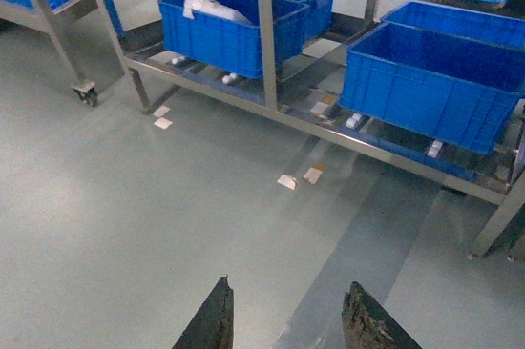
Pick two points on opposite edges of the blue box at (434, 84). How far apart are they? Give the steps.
True size: about 40.6 cm
Endpoints: (348, 62), (515, 105)
Size in the image = sqrt((515 - 348)^2 + (105 - 62)^2) = 172 px
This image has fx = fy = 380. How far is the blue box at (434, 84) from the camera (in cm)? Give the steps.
Distance = focal length * true size / size in the image = 380 * 40.6 / 172 = 89.7 cm
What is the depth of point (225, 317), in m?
0.08
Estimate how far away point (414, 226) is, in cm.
115.4
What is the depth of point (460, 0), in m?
0.59
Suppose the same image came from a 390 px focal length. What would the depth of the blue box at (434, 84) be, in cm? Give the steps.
Distance = focal length * true size / size in the image = 390 * 40.6 / 172 = 92.1 cm
